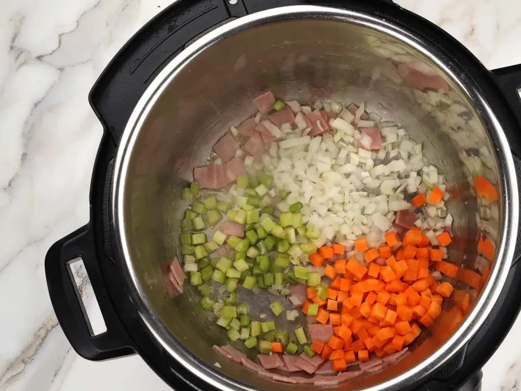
the black handle grip at (x=75, y=304) span (centimeters) = 7.3
camera range to the black handle grip at (x=75, y=304) (centimeters) = 34.5
